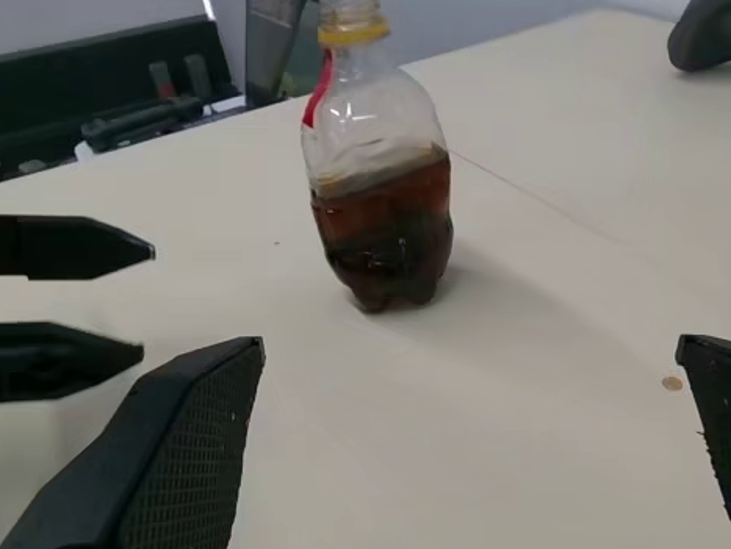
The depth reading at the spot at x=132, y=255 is 10.7 in.
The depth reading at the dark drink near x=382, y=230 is 12.1 in.
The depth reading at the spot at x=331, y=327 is 13.3 in.
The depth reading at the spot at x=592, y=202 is 15.8 in.
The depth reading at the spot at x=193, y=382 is 3.0 in.
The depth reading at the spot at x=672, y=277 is 12.6 in.
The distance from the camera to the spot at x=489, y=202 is 16.7 in.
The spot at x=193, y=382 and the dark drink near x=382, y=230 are 9.3 in apart.
